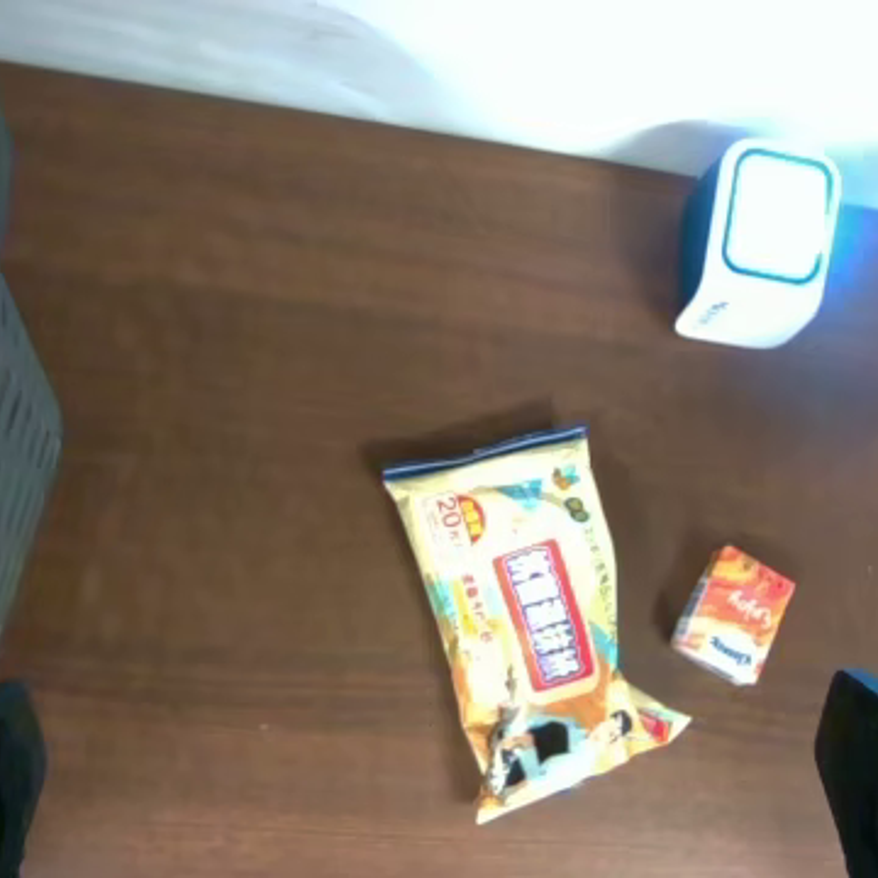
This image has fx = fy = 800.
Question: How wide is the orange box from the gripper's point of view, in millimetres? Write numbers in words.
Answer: Fifty-eight millimetres.

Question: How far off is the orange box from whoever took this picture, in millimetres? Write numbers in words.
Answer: Five hundred fifteen millimetres.

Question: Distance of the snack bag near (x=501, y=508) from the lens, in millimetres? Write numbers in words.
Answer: Four hundred ninety-eight millimetres.

